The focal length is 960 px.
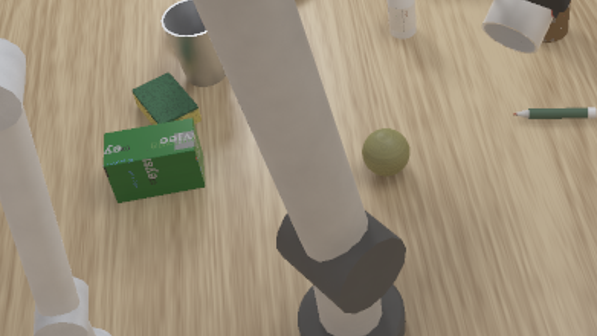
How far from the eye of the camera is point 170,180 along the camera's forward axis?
4.449ft

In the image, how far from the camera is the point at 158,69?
1.557 meters

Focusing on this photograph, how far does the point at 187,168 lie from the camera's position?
4.405 feet

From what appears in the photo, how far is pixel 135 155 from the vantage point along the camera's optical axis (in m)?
1.327

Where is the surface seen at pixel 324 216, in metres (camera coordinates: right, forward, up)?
(0.026, 0.956, -0.047)

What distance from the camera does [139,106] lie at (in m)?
1.486

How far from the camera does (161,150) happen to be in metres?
1.326

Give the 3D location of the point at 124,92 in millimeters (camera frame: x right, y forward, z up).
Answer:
(-268, 1530, 119)

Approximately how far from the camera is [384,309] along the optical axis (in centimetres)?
116.0

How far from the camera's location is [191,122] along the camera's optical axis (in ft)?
4.443

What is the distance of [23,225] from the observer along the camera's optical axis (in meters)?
0.972
